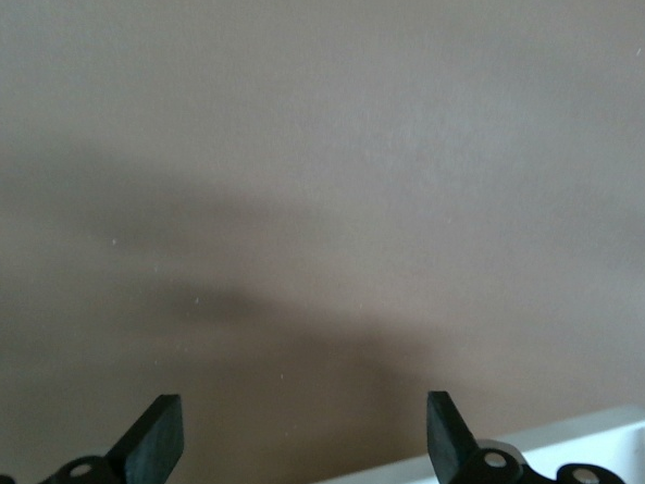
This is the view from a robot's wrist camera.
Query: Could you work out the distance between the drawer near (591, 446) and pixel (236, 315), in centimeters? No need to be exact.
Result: 23 cm
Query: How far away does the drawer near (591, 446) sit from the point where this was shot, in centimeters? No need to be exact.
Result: 24 cm
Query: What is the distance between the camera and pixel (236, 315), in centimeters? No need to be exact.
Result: 28 cm
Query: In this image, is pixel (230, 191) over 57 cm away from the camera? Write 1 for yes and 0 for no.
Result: 0
